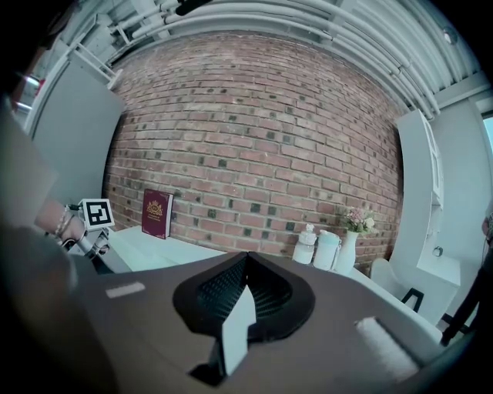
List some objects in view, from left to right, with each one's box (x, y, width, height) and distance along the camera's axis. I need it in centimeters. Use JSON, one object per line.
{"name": "dark red book", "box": [142, 189, 31, 50], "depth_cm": 45.7}
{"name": "white bottle", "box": [293, 224, 24, 41], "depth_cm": 40.6}
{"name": "white bottle", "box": [314, 230, 27, 41], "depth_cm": 38.5}
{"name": "white flower vase", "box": [335, 231, 24, 44], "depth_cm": 37.1}

